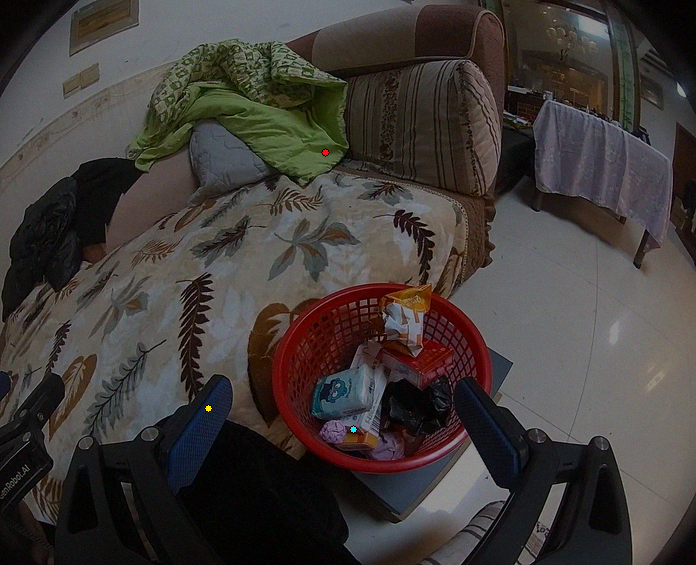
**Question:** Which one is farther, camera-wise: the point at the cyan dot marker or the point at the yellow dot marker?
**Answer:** The point at the cyan dot marker.

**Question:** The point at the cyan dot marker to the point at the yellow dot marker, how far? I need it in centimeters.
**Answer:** 21.8 centimetres.

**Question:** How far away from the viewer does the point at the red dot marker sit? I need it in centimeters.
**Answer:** 71.0 centimetres.

